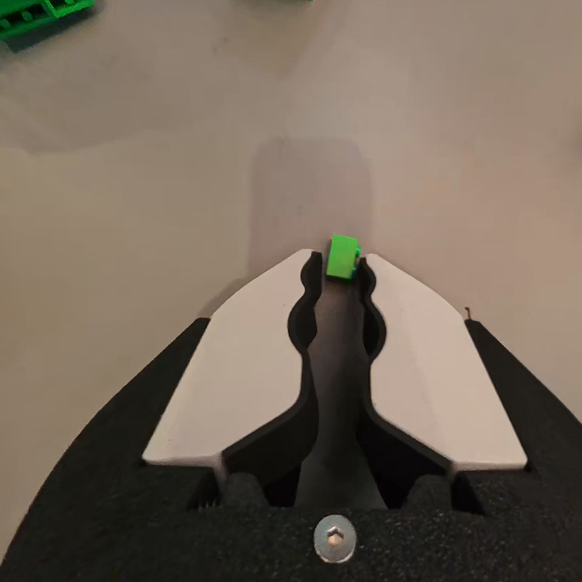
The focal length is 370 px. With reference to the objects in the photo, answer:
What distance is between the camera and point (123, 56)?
0.528 ft

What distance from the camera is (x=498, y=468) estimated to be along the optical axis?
5.8cm

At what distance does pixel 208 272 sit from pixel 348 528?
11.2 centimetres

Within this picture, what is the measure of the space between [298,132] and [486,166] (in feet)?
0.268

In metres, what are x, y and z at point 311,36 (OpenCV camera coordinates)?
(0.010, -0.111, 0.158)

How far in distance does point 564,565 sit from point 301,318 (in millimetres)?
69

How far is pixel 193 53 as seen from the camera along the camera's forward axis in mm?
160

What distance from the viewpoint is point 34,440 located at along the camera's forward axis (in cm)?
14.5

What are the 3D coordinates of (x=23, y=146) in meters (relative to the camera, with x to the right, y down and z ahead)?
(-0.102, -0.057, 0.158)

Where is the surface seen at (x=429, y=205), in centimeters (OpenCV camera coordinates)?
(5.9, -3.6, 14.6)

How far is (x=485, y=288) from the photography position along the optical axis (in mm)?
141

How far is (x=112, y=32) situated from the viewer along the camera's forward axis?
0.533ft

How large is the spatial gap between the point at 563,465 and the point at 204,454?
0.200 ft

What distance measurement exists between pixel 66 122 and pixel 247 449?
15.5cm

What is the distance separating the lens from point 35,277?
0.152 metres

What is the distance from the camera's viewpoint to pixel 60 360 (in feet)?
0.484

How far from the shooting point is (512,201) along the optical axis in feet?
0.474
